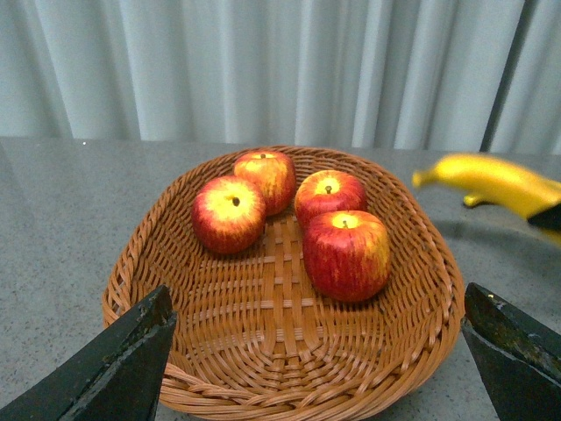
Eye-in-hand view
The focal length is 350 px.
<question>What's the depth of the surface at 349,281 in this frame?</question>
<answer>0.252 m</answer>
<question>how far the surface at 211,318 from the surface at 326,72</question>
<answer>0.505 m</answer>
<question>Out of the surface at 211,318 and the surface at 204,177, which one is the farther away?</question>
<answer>The surface at 204,177</answer>
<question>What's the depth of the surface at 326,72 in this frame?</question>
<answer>0.623 m</answer>
